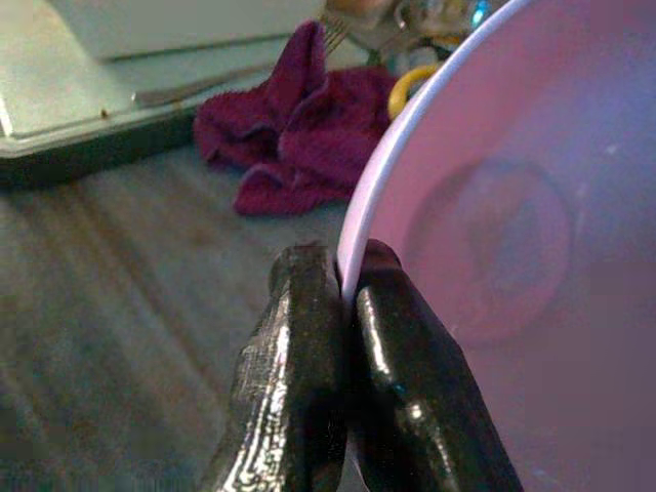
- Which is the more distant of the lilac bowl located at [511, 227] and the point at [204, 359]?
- The point at [204, 359].
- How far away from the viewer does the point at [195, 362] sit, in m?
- 0.176 metres.
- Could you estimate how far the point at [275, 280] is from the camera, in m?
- 0.074 metres.
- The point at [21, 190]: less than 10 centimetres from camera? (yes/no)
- No.
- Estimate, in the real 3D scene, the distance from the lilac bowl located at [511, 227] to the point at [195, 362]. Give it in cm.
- 13.6 centimetres.
